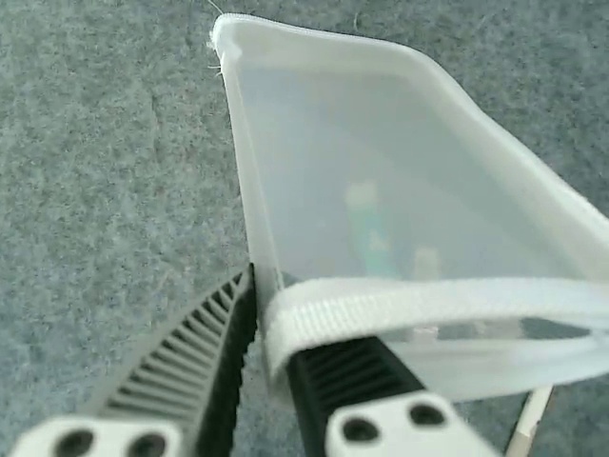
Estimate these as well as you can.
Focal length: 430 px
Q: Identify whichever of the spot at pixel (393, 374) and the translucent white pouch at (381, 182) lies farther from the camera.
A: the translucent white pouch at (381, 182)
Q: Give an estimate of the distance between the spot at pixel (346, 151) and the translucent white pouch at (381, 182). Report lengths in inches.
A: 0.8 inches
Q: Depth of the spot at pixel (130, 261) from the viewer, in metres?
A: 0.254 metres
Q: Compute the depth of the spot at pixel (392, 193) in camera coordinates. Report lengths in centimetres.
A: 19.9 centimetres
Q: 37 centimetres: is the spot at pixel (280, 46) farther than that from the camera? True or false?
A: false
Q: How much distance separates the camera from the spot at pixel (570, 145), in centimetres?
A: 29.0 centimetres
